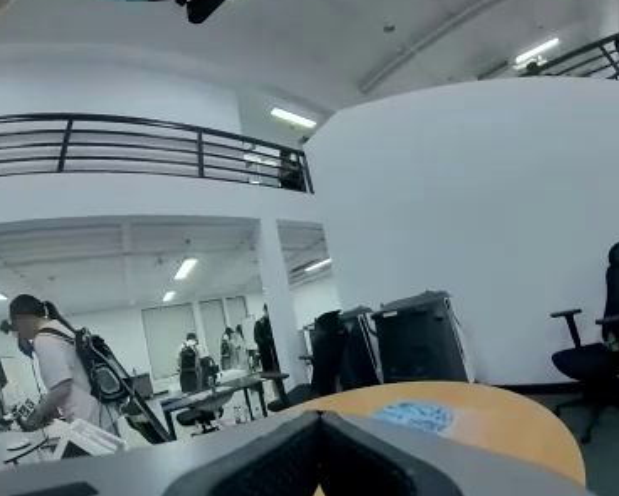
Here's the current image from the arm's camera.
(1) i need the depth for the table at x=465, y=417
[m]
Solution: 0.51m
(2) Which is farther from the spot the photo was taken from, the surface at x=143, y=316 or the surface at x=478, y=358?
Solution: the surface at x=143, y=316
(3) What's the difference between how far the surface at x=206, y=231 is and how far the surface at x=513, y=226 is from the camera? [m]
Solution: 1.64m
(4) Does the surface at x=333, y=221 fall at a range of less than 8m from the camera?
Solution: yes
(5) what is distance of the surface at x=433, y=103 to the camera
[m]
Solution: 2.18m
